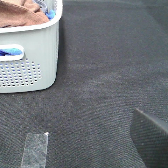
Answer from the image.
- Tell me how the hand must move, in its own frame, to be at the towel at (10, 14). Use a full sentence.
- The gripper-frame move from the fingertips to the towel at (10, 14) is 0.135 m to the left, 0.062 m up and 0.399 m forward.
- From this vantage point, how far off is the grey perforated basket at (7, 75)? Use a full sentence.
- Measured from the camera, the grey perforated basket at (7, 75) is 0.356 m away.
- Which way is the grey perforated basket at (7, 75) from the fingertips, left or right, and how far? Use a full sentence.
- The left/right displacement of the grey perforated basket at (7, 75) relative to the tool tip is 0.109 m to the left.
